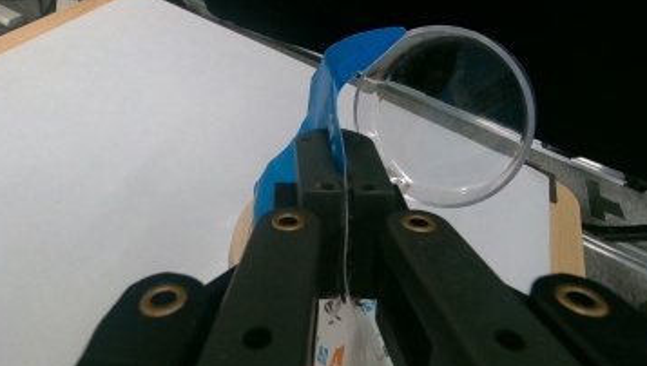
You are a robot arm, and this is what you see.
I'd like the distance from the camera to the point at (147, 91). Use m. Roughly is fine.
Its depth is about 0.35 m.

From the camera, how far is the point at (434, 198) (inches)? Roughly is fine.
The camera is 7 in from the point at (434, 198).

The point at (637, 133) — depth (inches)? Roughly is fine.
The camera is 50 in from the point at (637, 133).

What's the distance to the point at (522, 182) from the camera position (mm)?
The depth is 399 mm.

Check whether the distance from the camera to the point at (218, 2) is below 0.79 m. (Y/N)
N

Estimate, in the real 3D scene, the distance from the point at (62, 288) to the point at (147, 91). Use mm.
That's roughly 189 mm.

